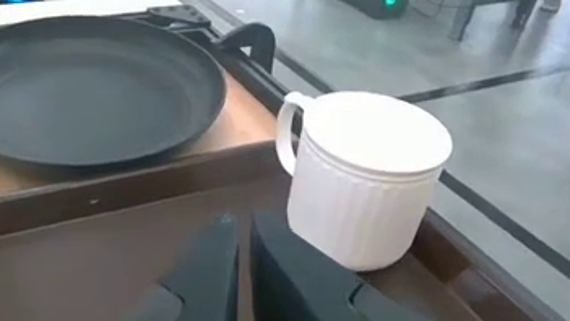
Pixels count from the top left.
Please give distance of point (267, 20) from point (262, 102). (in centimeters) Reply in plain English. A straight line from point (267, 20) to point (262, 102) would be 296.4 cm long.
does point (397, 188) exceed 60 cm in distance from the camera no
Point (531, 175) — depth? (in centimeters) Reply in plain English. The estimated depth of point (531, 175) from the camera is 231.2 cm.
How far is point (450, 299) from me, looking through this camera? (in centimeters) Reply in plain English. Point (450, 299) appears at a camera distance of 34.1 cm.
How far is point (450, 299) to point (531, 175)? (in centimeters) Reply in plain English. Going straight from point (450, 299) to point (531, 175) covers 216.0 cm.
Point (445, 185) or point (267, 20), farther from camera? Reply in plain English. Between point (267, 20) and point (445, 185), the one that lies farther from the camera is point (267, 20).
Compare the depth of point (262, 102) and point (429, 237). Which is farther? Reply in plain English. Of point (262, 102) and point (429, 237), the one with the larger depth is point (262, 102).
